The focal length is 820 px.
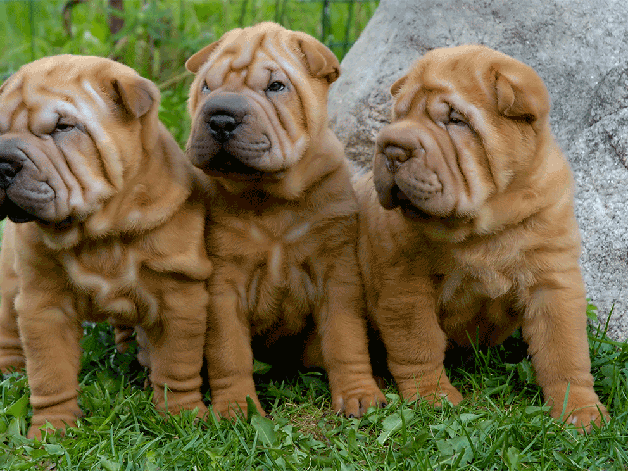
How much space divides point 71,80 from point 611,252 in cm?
264

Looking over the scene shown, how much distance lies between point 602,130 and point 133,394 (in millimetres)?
2570

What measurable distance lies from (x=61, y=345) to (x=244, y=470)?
938 mm

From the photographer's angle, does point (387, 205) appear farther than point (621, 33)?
No

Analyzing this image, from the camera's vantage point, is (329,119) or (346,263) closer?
(346,263)

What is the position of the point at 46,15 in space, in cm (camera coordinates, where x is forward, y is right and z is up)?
(863, -287, 236)

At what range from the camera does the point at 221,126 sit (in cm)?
317

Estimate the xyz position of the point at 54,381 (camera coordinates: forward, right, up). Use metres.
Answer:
(3.38, -1.09, -0.61)

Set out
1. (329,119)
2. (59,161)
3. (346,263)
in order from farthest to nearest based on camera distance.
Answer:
(329,119), (346,263), (59,161)

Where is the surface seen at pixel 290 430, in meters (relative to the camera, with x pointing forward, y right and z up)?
(3.40, -0.10, -0.81)

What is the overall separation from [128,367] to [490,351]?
1743 millimetres

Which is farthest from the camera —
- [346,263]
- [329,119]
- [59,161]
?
[329,119]

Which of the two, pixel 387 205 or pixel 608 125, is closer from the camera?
pixel 387 205

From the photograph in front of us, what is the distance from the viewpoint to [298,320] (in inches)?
148

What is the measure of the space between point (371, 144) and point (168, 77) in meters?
2.77

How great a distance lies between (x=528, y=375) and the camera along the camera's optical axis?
11.8 ft

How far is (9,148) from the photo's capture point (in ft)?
9.65

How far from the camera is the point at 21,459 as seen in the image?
10.5ft

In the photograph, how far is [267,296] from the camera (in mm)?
3600

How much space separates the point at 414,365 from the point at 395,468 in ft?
1.95

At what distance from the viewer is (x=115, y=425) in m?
3.44

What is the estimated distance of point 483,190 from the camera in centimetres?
316

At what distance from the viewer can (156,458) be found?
3.19 metres
